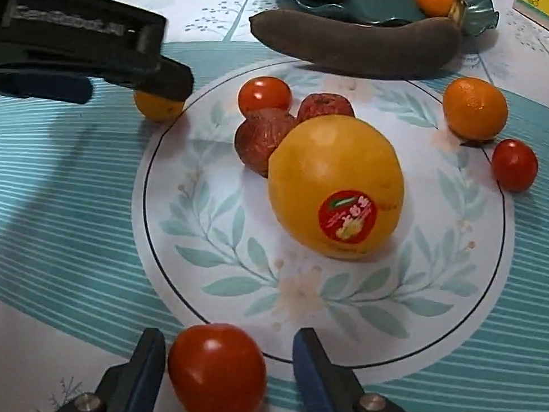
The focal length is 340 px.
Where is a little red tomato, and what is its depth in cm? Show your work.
Location: (216, 366)
Edge pixels: (169, 375), (266, 375)
Apparent size = 266 − 169 = 97 px
Real size ≈ 3.2 cm
Depth = focal length × real size ÷ apparent size = 340 × 3.2 ÷ 97 = 11.2 cm
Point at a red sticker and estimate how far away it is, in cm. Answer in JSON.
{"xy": [347, 216], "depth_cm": 10.7}
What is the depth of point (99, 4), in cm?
7.9
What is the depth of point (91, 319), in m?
0.145
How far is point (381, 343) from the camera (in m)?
0.121
